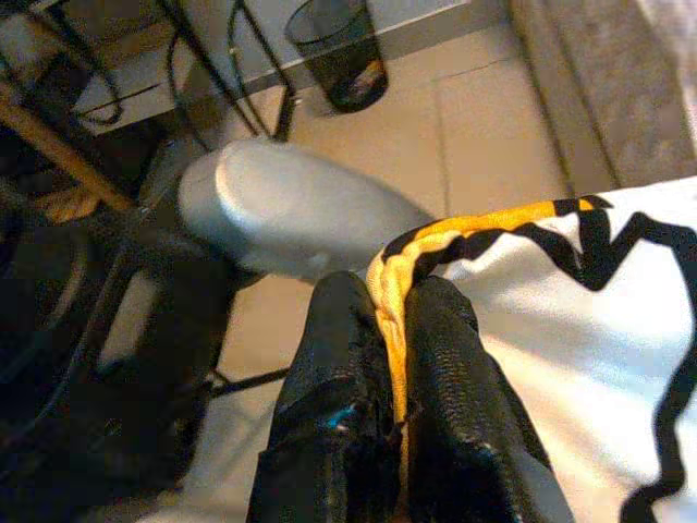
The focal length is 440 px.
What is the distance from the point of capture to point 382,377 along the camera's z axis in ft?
0.223

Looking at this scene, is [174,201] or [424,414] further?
[174,201]

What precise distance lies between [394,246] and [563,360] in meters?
0.046

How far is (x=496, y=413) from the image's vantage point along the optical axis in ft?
0.198

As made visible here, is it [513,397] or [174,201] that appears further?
[174,201]

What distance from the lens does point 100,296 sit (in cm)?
18.6

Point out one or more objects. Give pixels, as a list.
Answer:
- black mesh bin (337, 49)

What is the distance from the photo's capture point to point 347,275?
0.085 meters

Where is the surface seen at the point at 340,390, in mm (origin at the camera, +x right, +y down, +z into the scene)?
(-1, 18, 61)

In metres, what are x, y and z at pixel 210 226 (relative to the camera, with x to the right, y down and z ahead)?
(-0.079, -0.018, 0.258)

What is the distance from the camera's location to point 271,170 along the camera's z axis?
27.2 centimetres

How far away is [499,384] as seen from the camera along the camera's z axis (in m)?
0.066

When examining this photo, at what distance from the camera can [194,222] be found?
0.259m

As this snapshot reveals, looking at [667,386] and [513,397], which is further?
[667,386]

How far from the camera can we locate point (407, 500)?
0.065m

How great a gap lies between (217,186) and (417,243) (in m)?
0.188

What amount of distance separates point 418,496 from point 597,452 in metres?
0.055
